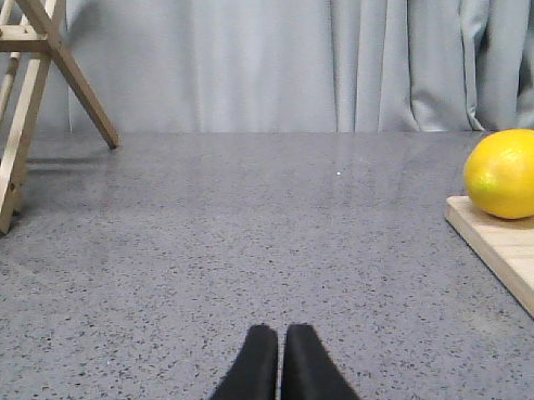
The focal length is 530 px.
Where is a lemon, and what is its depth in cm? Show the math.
Position in the image: (517, 172)
Endpoints: (517, 129), (517, 219)
Apparent span = 219 - 129 = 90 px
Real span ≈ 6.5 cm
Depth = focal length · real span / apparent span = 530 · 6.5 / 90 = 38.3 cm
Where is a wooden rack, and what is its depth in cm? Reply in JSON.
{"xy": [27, 105], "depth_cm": 45.7}
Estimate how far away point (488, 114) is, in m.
0.761
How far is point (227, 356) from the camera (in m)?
0.275
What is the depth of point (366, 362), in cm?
27.0
